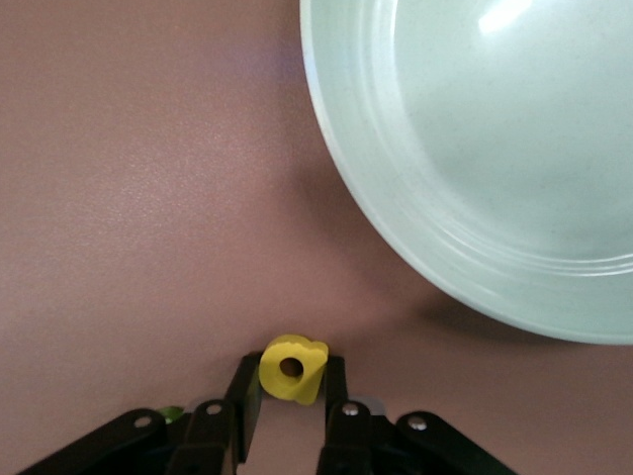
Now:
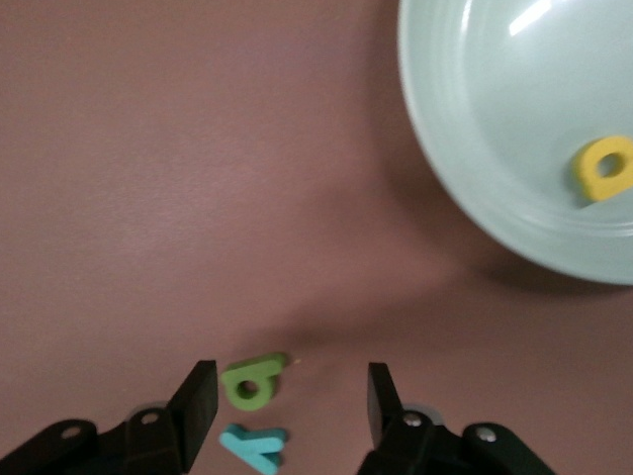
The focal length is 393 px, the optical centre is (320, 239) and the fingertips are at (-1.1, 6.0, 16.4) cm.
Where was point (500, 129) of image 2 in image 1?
[444, 140]
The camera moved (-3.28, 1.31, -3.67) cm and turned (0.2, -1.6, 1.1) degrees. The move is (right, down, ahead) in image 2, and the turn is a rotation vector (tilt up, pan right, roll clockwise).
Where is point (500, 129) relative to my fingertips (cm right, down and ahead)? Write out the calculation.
Same point in image 1: (444, 140)
Lens distortion: small
Corrected for the turn = (444, 140) rotated by (-0.2, 1.6, -1.1) degrees = (454, 138)
Parallax in x = 454 - 500 = -46 px
Pixels from centre = 454 - 320 = 134 px
Depth = (focal length · move right - pixels from centre · move ahead) / parallax = (393 · (-3.28) - 134 · (-3.67)) / (-46) = (-1289.04 - (-491.78)) / (-46) = -797.26 / (-46) = 17.3 cm
Right of the camera = (x - centre x) · depth / focal length = (500 - 320) · 17.3 / 393 = 7.9 cm
Down from the camera = (y - centre y) · depth / focal length = (129 - 239) · 17.3 / 393 = -4.8 cm
From the fingertips = (right, down, depth) - fingertips = (7.9, -4.8, 17.3) - (-1.1, 6.0, 16.4) = (9.0, -10.8, 0.9) cm
Between the fingers? no
